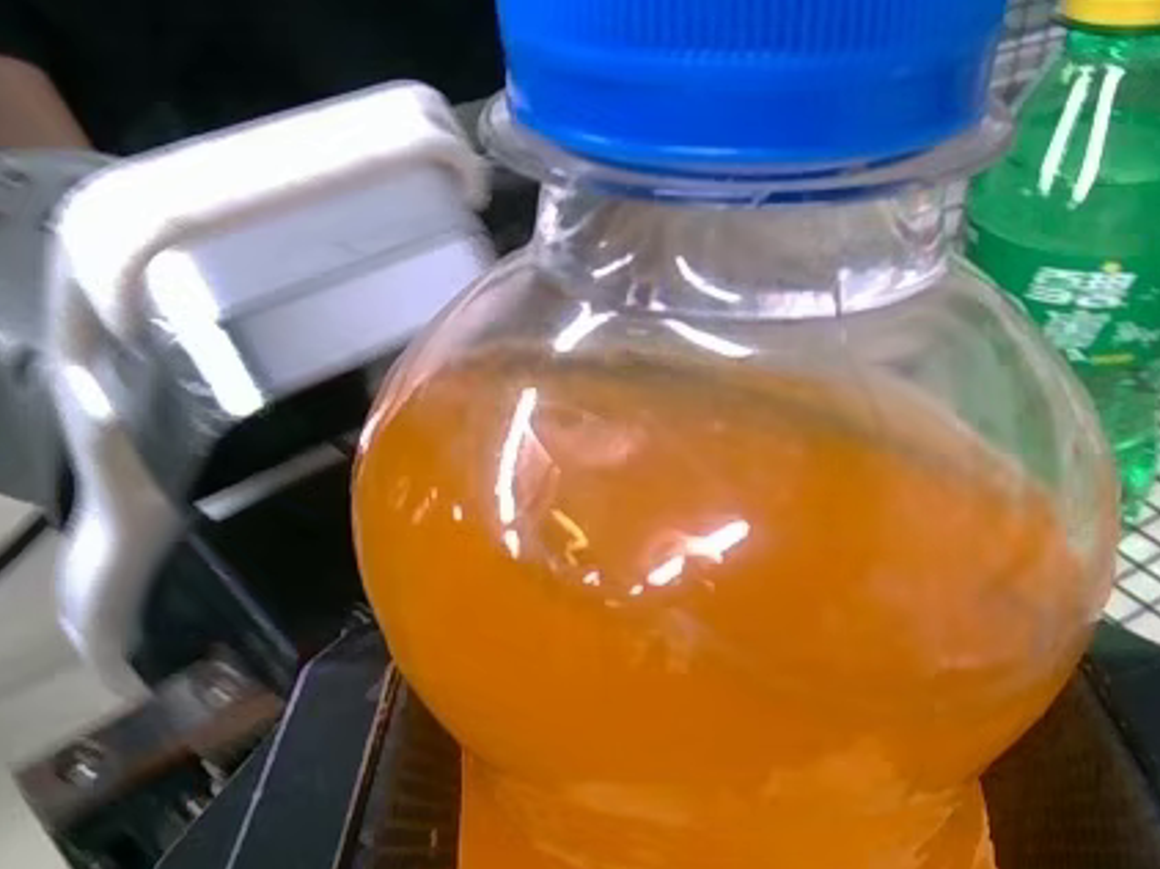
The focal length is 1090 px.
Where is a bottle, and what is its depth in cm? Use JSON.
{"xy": [732, 496], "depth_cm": 6.4}
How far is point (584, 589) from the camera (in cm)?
6.5
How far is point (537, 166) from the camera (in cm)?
6.6
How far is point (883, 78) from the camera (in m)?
0.06
